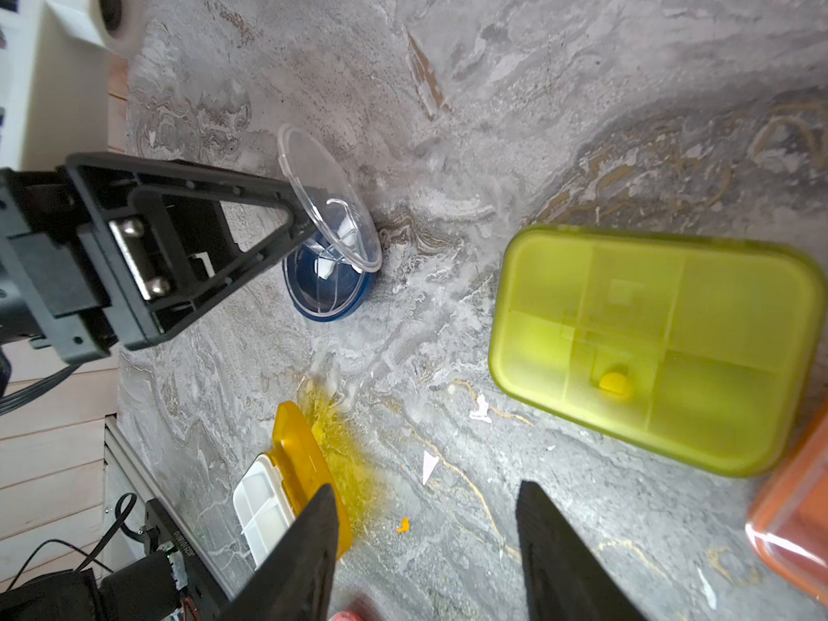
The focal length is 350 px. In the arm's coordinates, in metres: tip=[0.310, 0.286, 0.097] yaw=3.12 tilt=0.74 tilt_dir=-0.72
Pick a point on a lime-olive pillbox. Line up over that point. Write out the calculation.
Lime-olive pillbox: at (653, 343)
Going straight down, the gripper lands at: (536, 420)
Offset right in the image ≈ 0.047 m
Offset up in the image ≈ 0.039 m
Image right, in the arm's axes = (cos(yaw), sin(yaw)) = (cos(3.12), sin(3.12)) = (-1.000, 0.022)
Image up, in the arm's axes = (-sin(yaw), cos(yaw)) = (-0.022, -1.000)
Move = offset right × image right + offset up × image up = 0.047 × (-1.000, 0.022) + 0.039 × (-0.022, -1.000) = (-0.048, -0.038) m
Target = tip + move = (0.310, 0.286) + (-0.048, -0.038) = (0.262, 0.248) m
Length of the move = √((-0.048)² + (-0.038)²) = 0.061 m
Already lined up (within 0.02 m)? 0.061 ≥ 0.02, so no
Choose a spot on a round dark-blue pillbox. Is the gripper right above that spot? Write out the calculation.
Round dark-blue pillbox: at (327, 285)
Going straight down, the gripper lands at: (536, 420)
Offset right in the image ≈ -0.128 m
Offset up in the image ≈ 0.061 m
Image right, in the arm's axes = (cos(yaw), sin(yaw)) = (cos(3.12), sin(3.12)) = (-1.000, 0.022)
Image up, in the arm's axes = (-sin(yaw), cos(yaw)) = (-0.022, -1.000)
Move = offset right × image right + offset up × image up = -0.128 × (-1.000, 0.022) + 0.061 × (-0.022, -1.000) = (0.127, -0.064) m
Target = tip + move = (0.310, 0.286) + (0.127, -0.064) = (0.437, 0.222) m
Length of the move = √(0.127² + (-0.064)²) = 0.142 m
Lined up (within 0.02 m)? 0.142 ≥ 0.02, so no
